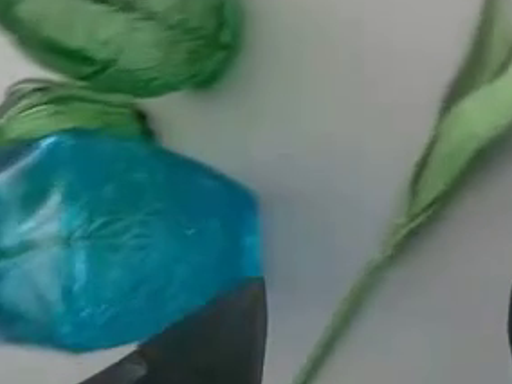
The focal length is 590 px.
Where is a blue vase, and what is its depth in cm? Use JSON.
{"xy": [92, 229], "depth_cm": 17.1}
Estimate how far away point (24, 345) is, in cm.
17.6
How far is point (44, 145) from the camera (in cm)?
17.2
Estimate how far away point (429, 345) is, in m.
0.204
